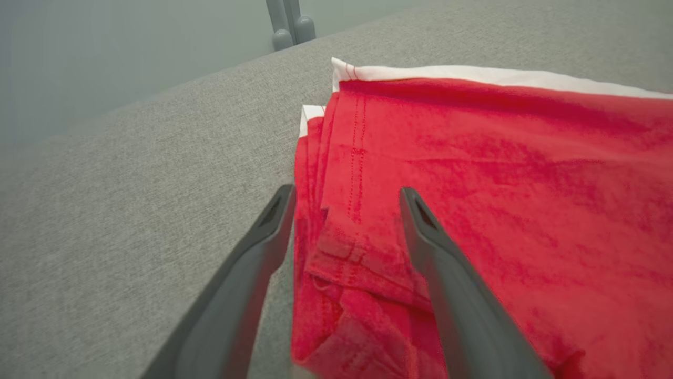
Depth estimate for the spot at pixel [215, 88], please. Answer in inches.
8.1
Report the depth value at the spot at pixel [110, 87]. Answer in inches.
15.6
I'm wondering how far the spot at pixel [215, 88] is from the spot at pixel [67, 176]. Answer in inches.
4.6
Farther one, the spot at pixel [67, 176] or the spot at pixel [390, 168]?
spot at pixel [67, 176]
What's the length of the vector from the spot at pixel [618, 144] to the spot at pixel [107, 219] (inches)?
11.6
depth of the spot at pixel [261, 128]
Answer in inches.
6.8
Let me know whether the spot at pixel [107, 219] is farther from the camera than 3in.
Yes
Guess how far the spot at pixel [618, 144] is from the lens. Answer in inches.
5.5
